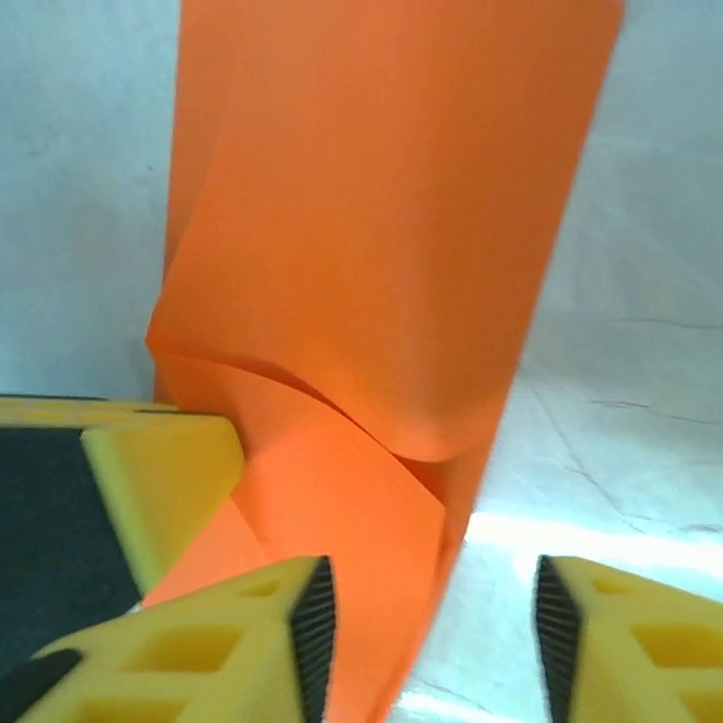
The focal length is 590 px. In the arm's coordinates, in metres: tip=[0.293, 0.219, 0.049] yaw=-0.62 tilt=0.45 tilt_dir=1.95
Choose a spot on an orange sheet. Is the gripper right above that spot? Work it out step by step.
Orange sheet: at (377, 154)
Spot straight below the gripper: (505, 482)
Offset right in the picture ≈ -0.028 m
Offset up in the picture ≈ 0.070 m
Picture right, in the arm's axes = (cos(yaw), sin(yaw)) = (cos(-0.62), sin(-0.62)) = (0.814, -0.581)
Picture up, in the arm's axes = (-sin(yaw), cos(yaw)) = (0.581, 0.814)
Move = offset right × picture right + offset up × picture up = -0.028 × (0.814, -0.581) + 0.070 × (0.581, 0.814) = (0.018, 0.073) m
New position = tip + move = (0.293, 0.219) + (0.018, 0.073) = (0.311, 0.292) m
Distance to move = √(0.018² + 0.073²) = 0.075 m
Lined up (within 0.02 m)? 0.075 ≥ 0.02, so no
